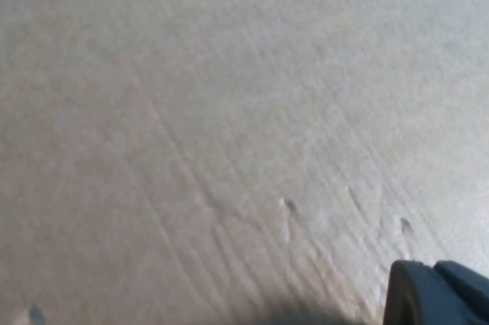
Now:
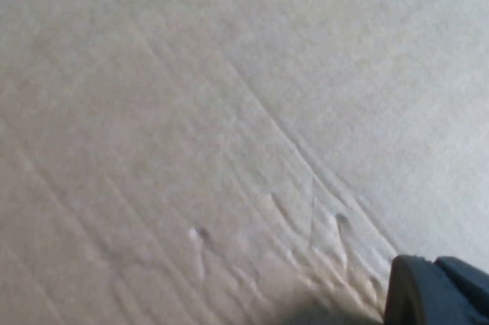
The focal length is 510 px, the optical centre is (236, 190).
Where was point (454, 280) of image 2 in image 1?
on the gripper
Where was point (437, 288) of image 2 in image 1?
on the gripper
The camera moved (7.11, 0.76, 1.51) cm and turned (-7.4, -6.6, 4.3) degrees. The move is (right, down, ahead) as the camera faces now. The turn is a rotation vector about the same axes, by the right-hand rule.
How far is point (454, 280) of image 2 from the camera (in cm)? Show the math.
Same point in image 1: it moves with the camera, so can't triangulate
Depth by eye ≈ 10.6 cm
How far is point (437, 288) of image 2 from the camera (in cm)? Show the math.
Same point in image 1: it moves with the camera, so can't triangulate
Depth by eye ≈ 10.0 cm
